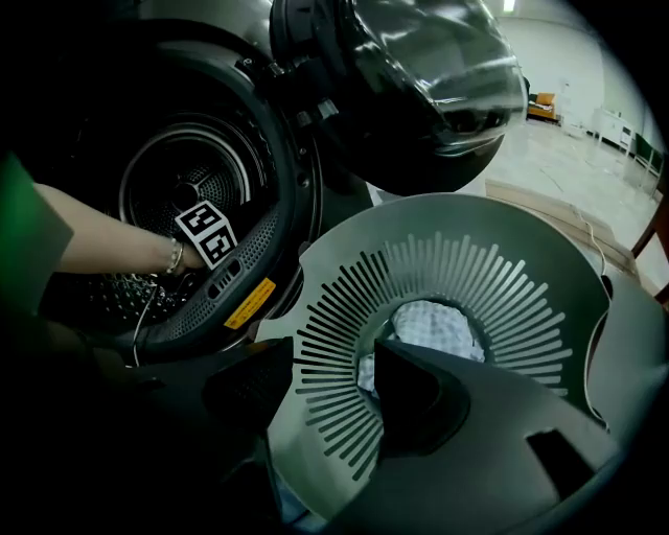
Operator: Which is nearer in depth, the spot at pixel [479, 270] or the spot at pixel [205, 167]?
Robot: spot at pixel [479, 270]
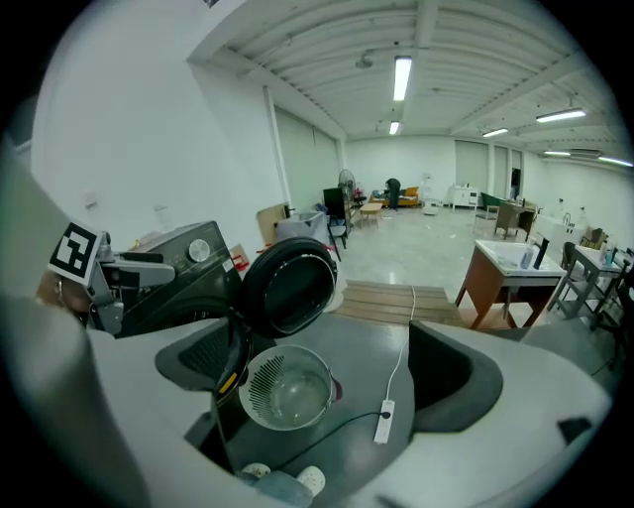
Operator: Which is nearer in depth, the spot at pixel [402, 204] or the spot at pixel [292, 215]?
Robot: spot at pixel [292, 215]
